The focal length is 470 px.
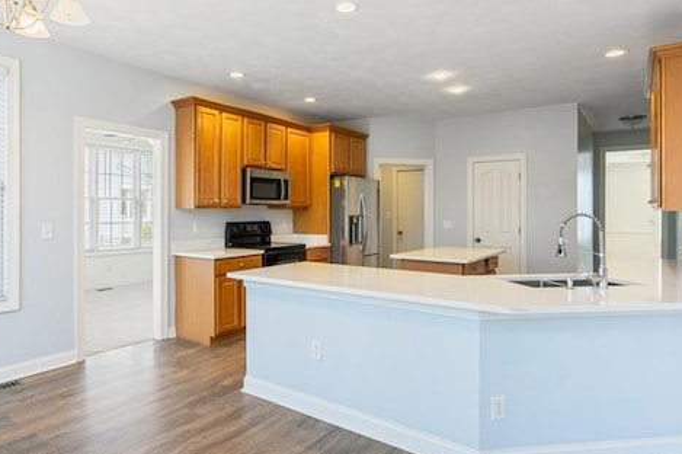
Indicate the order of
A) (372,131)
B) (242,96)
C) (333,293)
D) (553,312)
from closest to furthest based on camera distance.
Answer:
1. (553,312)
2. (333,293)
3. (242,96)
4. (372,131)

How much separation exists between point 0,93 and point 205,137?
1754 mm

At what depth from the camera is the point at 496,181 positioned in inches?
256

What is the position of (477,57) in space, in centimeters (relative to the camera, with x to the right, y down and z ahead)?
(116, -146, 421)

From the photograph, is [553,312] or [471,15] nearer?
[553,312]

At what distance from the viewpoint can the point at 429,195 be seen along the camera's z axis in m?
6.95

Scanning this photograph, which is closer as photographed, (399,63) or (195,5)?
(195,5)

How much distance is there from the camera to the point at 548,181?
6131mm

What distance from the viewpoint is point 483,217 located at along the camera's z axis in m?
6.61

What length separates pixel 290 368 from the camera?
120 inches

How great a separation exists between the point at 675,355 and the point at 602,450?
60cm

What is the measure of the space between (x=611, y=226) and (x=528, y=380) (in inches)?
360

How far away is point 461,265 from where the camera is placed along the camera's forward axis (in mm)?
4372

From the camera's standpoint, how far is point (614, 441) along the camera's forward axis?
244 cm

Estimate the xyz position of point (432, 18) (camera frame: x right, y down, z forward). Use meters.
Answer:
(0.62, -1.44, 3.37)

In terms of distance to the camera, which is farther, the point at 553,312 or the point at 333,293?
the point at 333,293

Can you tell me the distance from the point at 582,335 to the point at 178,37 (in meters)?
3.36

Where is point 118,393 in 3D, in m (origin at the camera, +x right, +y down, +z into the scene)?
(-1.56, 1.17, 3.16)

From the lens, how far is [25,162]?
136 inches

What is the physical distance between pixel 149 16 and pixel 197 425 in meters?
2.72

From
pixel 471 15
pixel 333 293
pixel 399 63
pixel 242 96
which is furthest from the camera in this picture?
pixel 242 96

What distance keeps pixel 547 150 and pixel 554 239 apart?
3.64ft

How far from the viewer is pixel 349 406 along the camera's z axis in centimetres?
277
